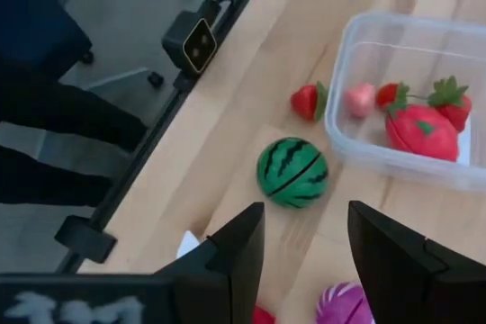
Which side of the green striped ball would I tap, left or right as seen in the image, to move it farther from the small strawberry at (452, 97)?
Right
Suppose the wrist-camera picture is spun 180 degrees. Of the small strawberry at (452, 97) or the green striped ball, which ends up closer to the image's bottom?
The small strawberry
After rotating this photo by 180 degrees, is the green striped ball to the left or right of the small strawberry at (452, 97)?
Right
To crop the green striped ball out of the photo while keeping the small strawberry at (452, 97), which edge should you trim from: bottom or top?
Bottom
